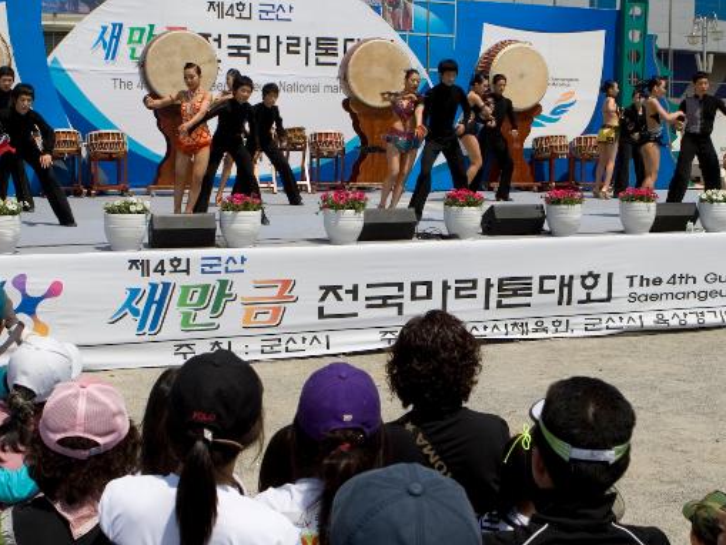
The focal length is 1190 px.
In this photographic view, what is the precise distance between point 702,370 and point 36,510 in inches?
306

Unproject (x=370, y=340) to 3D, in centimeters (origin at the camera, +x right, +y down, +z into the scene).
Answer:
(7, 58, 1035)

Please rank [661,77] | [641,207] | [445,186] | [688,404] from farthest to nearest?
[445,186], [661,77], [641,207], [688,404]

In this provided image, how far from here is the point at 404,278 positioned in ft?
34.0

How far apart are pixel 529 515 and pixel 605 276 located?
27.8 ft

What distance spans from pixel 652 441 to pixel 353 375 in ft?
16.2

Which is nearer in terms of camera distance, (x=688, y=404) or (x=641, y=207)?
(x=688, y=404)

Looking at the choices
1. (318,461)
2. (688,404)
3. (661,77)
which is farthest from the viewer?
(661,77)

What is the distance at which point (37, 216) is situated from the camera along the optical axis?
12.8 metres

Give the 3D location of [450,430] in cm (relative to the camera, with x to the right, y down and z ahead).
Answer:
(27, 48, 362)

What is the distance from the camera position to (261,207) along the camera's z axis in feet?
33.3

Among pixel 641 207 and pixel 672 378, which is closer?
pixel 672 378

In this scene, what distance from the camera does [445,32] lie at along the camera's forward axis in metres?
27.5

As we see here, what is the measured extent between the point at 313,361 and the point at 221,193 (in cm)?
371

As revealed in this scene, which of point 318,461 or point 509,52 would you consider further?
point 509,52

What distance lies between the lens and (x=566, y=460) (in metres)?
2.53

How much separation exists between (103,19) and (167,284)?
7252 mm

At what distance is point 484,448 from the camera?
3.58 meters

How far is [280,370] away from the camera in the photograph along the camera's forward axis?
9.69m

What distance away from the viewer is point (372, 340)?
34.0ft

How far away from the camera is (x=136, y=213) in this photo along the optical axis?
31.7 feet

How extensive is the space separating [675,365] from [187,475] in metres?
8.02

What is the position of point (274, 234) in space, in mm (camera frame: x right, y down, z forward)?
(-825, -362, 11290)
